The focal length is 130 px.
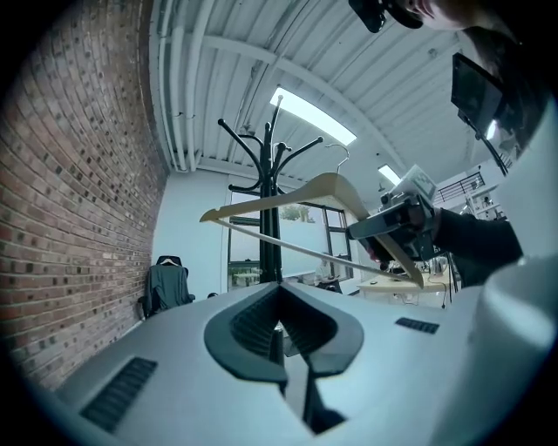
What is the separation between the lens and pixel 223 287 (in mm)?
1772

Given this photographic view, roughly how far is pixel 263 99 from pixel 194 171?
56.24 inches

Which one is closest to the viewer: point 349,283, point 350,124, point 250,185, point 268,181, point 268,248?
point 268,248

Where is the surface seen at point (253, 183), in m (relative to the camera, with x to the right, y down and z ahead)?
(-0.492, -0.762, 2.532)

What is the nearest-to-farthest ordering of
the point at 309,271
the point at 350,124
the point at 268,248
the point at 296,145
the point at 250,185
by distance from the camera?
the point at 268,248
the point at 350,124
the point at 296,145
the point at 250,185
the point at 309,271

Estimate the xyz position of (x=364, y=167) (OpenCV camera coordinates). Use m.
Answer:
(1.875, -1.168, 2.427)

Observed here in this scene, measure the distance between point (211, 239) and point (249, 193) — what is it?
1.215 meters

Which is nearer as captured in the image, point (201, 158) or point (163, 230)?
point (163, 230)

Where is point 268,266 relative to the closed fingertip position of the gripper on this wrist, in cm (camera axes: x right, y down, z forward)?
(-3.0, 4.6, 17.4)

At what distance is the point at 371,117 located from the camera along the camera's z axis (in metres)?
1.329

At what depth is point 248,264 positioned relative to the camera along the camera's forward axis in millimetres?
2330

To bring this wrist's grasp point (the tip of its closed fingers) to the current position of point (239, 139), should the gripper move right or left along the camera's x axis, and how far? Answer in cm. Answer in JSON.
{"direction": "left", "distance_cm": 13.0}

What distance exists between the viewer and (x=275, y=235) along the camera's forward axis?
32.0 centimetres

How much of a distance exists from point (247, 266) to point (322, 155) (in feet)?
8.077

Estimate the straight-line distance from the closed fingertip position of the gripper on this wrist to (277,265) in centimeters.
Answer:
18.5

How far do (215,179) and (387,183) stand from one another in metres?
4.182

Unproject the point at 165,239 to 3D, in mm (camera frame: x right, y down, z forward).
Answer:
(-1605, 251, 1530)

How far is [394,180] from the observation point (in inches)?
89.57

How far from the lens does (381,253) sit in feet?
0.641

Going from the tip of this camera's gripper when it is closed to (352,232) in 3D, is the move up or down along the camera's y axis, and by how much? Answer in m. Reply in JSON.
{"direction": "up", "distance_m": 0.037}

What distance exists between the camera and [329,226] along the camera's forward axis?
3.484 metres

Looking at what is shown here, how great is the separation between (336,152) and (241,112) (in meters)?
1.686

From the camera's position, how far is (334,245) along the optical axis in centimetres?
342.7

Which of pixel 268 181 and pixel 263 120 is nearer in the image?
pixel 268 181

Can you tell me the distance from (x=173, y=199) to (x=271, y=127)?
2010 millimetres

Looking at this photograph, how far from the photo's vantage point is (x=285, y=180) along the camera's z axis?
8.955 ft

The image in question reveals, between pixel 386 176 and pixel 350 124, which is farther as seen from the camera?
pixel 386 176
